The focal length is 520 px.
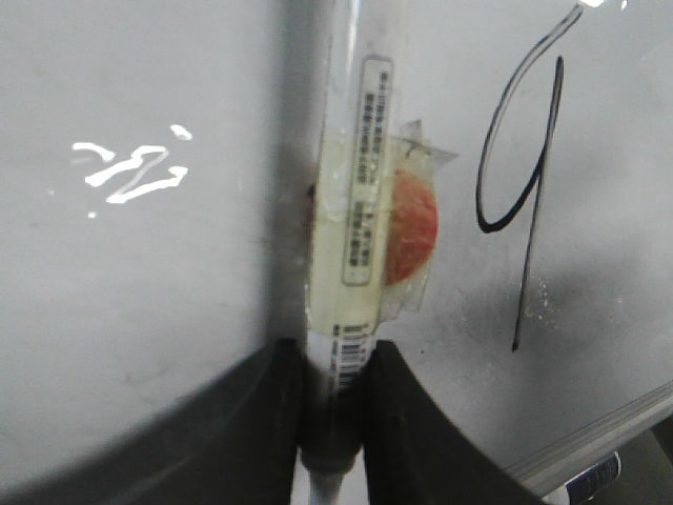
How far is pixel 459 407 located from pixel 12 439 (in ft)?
0.44

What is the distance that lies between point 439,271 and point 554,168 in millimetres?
64

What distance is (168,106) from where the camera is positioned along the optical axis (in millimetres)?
96

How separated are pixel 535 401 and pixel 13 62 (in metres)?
0.21

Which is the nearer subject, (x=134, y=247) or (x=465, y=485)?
(x=465, y=485)

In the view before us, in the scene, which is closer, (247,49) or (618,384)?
(247,49)

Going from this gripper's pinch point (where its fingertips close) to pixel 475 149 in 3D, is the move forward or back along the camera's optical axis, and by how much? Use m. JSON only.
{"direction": "forward", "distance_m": 0.041}

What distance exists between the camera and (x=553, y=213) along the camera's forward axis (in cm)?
19.2

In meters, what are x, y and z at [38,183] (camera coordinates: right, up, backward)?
(-0.050, 0.008, -0.087)

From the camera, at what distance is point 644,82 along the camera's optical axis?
0.21 m

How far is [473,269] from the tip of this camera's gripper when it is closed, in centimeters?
7.3

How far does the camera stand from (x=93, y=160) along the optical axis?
9.1cm

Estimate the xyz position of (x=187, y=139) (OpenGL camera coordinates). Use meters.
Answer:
(-0.029, 0.018, -0.100)

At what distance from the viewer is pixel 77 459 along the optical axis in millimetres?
104

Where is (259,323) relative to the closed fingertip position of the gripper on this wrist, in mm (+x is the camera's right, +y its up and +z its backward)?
(-18, 12, -5)

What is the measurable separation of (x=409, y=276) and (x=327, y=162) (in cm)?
4.5

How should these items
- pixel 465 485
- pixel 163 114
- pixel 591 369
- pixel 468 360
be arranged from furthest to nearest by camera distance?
pixel 591 369 > pixel 468 360 > pixel 163 114 > pixel 465 485

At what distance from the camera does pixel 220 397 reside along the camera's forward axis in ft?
0.39

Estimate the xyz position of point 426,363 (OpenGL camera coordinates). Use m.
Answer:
(0.028, -0.042, -0.165)

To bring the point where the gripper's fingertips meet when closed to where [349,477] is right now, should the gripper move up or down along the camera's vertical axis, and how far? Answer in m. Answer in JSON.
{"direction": "down", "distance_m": 0.032}

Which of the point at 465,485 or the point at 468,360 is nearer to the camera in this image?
the point at 465,485

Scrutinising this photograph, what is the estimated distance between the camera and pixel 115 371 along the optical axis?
104mm

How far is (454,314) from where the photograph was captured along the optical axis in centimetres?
16.8

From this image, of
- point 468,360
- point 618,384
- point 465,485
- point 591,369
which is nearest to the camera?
point 465,485

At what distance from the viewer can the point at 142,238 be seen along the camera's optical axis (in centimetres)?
9.9

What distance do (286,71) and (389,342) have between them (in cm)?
6.3

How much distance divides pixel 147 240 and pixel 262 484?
54mm
